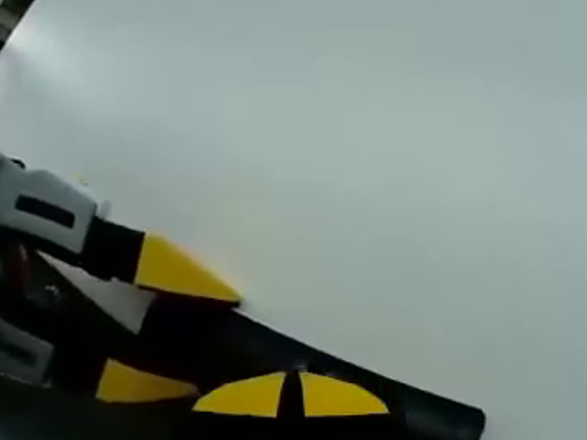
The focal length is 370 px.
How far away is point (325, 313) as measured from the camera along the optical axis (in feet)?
0.485

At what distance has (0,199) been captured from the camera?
0.114m

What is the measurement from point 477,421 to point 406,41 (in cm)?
17.2

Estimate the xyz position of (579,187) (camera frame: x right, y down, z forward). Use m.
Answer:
(0.116, -0.011, 0.119)

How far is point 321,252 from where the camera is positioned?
0.156m

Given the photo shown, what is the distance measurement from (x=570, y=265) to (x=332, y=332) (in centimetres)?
9.9

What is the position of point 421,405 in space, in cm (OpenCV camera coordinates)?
(4.3, 6.3, 10.9)

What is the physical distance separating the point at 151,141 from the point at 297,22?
0.381 feet

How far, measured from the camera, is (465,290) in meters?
0.129

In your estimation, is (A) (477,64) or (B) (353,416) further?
(A) (477,64)

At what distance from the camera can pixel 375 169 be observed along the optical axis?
15.7 cm

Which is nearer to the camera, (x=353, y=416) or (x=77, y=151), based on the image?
(x=353, y=416)

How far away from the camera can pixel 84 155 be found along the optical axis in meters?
0.247

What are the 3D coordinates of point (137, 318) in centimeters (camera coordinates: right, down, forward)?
(-8.2, 5.4, 18.2)

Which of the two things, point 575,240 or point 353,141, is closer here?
point 575,240

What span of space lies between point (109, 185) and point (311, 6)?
0.568 feet

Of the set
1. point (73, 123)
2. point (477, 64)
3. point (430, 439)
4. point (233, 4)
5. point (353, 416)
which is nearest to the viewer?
point (353, 416)

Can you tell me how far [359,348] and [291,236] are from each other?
5.6 cm

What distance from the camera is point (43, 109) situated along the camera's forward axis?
1.017 ft

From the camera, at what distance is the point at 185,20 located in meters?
0.250

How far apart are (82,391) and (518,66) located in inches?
9.58

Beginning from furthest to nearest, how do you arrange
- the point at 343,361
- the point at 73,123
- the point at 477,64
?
the point at 73,123
the point at 477,64
the point at 343,361

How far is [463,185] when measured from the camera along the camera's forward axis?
5.51 inches
